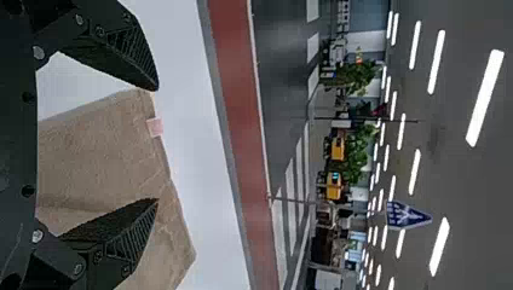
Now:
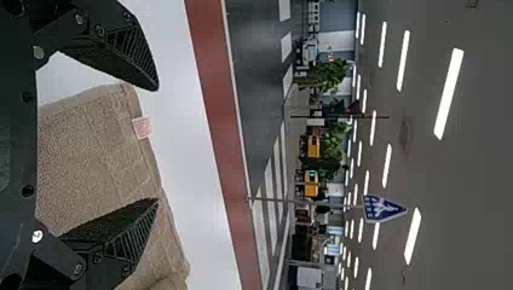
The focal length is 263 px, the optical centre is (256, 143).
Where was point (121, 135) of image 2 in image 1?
[135, 134]
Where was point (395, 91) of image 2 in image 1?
[426, 93]
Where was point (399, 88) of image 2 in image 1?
[431, 91]
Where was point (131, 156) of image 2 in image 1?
[144, 151]
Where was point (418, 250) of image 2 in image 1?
[444, 261]
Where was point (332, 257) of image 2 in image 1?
[353, 263]
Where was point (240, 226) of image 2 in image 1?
[258, 224]
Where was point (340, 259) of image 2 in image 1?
[362, 265]
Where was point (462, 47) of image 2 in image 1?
[502, 48]
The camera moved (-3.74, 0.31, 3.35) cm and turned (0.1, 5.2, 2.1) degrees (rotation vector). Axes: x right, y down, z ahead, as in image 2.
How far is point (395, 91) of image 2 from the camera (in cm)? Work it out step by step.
Same point in image 1: (426, 93)
Lens distortion: small
With the camera's turn undone = (426, 93) rotated by (-0.1, -5.2, -2.1) degrees = (392, 91)
Parallax in x = 392 − 395 = -3 px, too small to triangulate
Estimated depth ≈ 638.5 cm
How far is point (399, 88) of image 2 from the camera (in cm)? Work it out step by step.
Same point in image 1: (431, 91)
Lens distortion: small
With the camera's turn undone = (431, 91) rotated by (-0.1, -5.2, -2.1) degrees = (397, 89)
Parallax in x = 397 − 399 = -2 px, too small to triangulate
Estimated depth ≈ 582.7 cm
